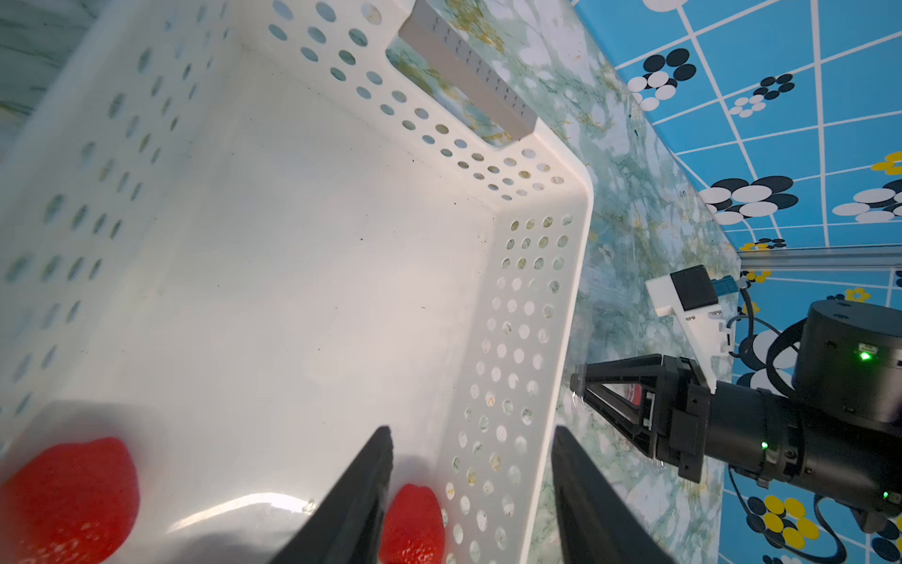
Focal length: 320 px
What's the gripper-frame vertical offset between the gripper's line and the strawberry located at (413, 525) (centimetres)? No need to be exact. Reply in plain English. 13 cm down in the tool frame.
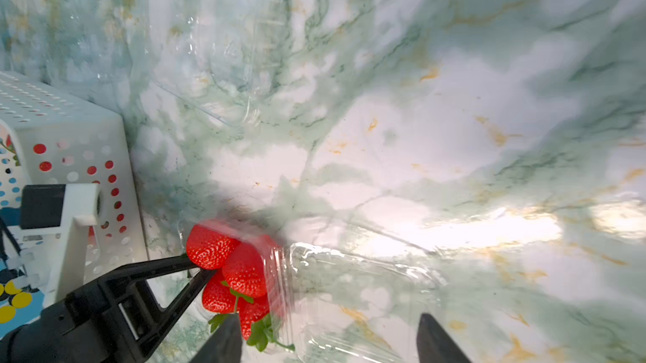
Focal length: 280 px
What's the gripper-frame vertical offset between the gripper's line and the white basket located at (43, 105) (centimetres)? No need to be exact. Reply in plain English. 2 cm up in the tool frame.
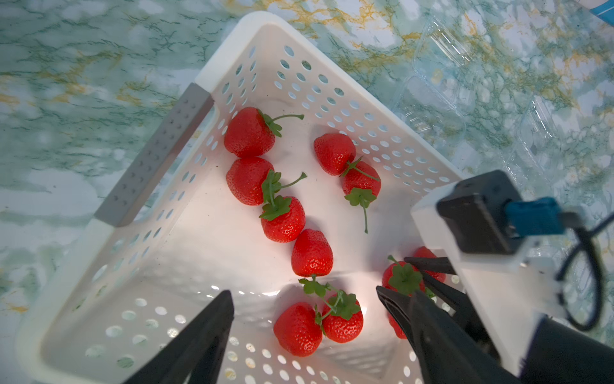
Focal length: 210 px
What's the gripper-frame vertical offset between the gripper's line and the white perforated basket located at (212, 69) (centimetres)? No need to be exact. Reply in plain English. 9 cm up in the tool frame.
